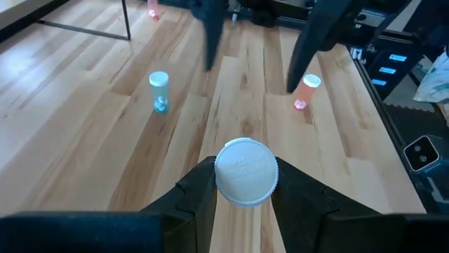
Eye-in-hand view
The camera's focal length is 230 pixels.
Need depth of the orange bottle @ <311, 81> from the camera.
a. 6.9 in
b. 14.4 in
b. 14.4 in
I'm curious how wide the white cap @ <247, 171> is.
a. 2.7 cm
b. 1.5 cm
a. 2.7 cm
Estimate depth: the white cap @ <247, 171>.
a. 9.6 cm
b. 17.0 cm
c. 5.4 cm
a. 9.6 cm
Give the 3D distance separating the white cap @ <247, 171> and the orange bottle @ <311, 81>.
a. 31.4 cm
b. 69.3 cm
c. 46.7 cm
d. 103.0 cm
a. 31.4 cm
